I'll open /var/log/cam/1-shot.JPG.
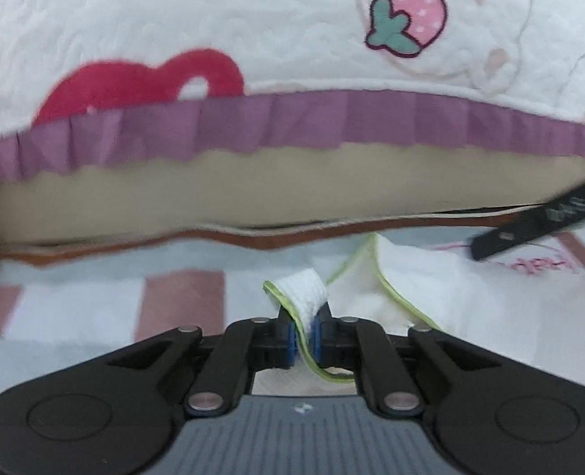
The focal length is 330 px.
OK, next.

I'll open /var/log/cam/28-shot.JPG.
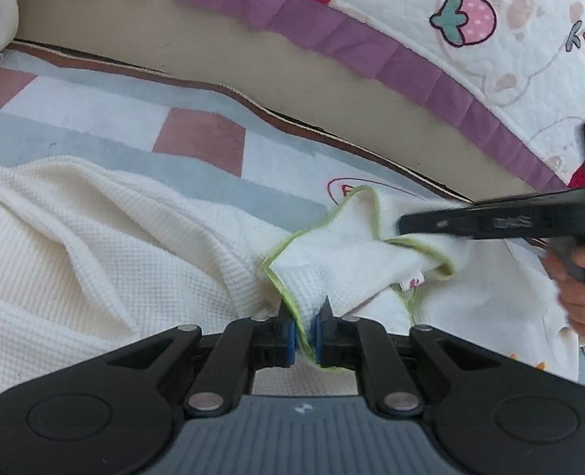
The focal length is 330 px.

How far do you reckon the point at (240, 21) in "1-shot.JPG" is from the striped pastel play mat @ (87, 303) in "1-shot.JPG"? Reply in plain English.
Looks like 25.3 cm.
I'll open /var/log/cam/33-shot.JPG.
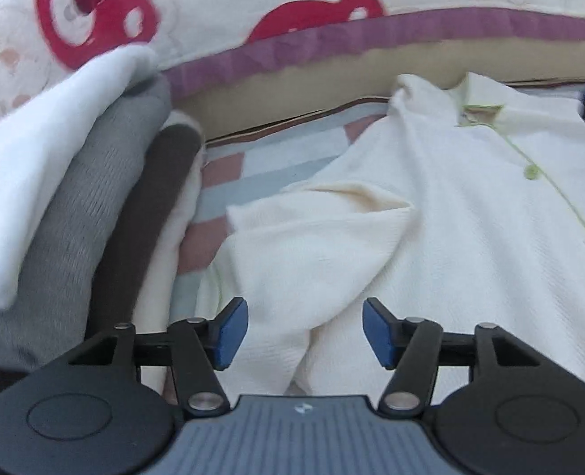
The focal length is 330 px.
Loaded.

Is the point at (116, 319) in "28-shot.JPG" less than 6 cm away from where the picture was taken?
no
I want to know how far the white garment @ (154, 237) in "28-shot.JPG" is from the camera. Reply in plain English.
Close to 14.1 cm.
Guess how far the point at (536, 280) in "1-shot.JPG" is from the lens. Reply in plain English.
Roughly 24.0 cm from the viewpoint.
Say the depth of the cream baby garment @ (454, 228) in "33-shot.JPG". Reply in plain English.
The depth is 24.3 cm.
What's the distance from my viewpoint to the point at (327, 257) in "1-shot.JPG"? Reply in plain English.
I'd estimate 28.1 cm.
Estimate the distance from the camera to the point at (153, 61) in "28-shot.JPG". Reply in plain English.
Roughly 27.3 cm from the viewpoint.
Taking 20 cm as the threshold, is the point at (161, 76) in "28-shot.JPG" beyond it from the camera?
yes
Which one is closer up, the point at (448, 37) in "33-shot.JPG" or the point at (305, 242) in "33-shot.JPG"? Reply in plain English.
The point at (305, 242) in "33-shot.JPG" is closer.
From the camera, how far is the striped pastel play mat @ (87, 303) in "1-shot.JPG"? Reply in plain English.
Roughly 23.3 cm.
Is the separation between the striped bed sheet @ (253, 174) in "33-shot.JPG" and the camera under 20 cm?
no
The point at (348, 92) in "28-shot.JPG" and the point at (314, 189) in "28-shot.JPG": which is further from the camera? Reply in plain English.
The point at (348, 92) in "28-shot.JPG" lies farther out.
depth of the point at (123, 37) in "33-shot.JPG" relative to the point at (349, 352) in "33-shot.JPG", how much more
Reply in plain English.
Something like 15.2 cm.
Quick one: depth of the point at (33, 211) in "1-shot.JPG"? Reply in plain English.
The camera is 26.9 cm from the point at (33, 211) in "1-shot.JPG".
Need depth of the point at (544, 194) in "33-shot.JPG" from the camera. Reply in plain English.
22.7 cm from the camera.
